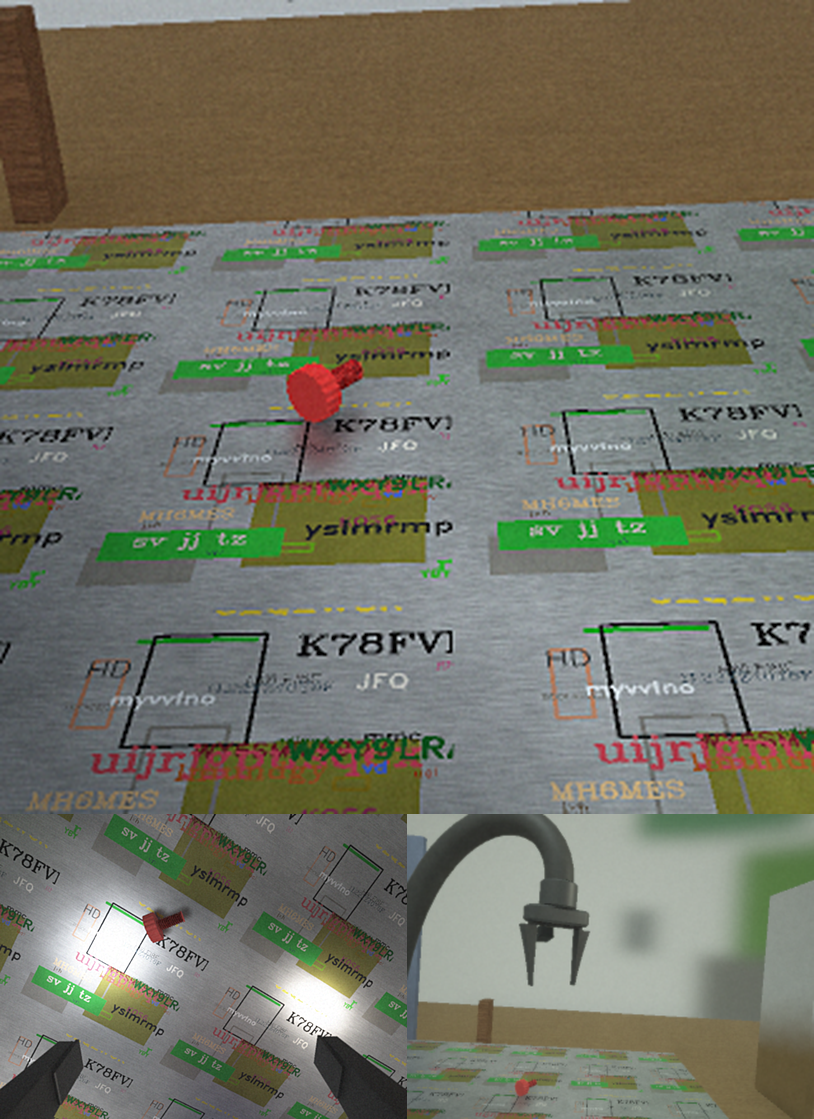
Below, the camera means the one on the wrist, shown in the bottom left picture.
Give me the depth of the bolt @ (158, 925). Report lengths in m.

Approximately 0.274 m

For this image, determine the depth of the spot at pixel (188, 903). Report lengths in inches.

Approximately 11.4 in

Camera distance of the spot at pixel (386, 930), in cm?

Approximately 30.4 cm

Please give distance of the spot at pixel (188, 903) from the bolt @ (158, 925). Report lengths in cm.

Approximately 4.0 cm

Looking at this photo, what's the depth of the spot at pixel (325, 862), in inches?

Approximately 11.2 in

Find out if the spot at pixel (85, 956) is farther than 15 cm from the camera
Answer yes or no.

Yes

